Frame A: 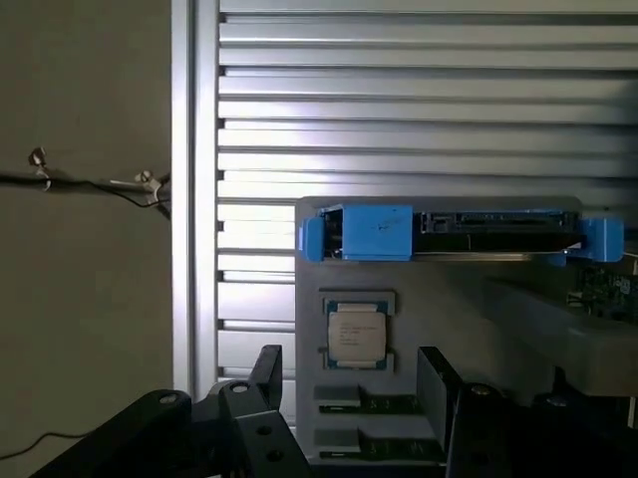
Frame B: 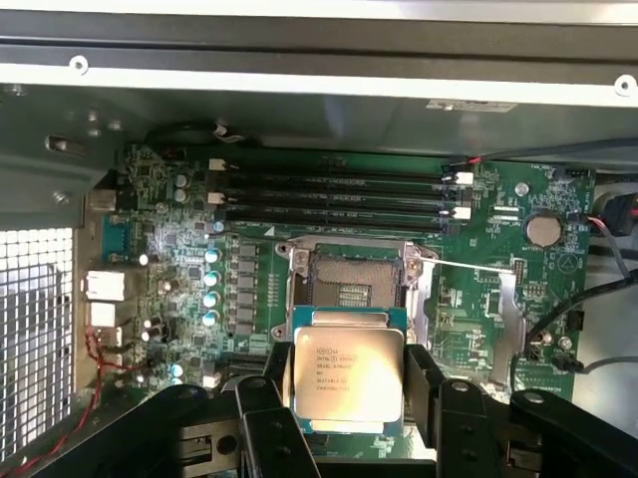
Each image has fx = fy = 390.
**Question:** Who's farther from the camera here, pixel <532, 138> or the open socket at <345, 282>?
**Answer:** The farther one is the open socket at <345, 282>.

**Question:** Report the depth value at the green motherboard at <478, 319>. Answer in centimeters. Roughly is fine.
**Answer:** 25 cm or so.

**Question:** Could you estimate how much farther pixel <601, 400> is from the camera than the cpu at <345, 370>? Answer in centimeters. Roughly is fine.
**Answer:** Estimated 12 cm.

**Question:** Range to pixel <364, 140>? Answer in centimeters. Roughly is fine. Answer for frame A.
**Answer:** About 30 cm from the camera.

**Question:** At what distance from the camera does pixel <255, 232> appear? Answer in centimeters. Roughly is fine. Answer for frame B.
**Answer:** Roughly 26 cm from the viewpoint.

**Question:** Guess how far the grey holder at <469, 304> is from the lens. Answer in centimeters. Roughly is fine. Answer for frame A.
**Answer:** I'd say 29 cm.

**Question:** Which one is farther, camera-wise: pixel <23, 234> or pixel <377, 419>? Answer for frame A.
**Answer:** It would be pixel <23, 234>.

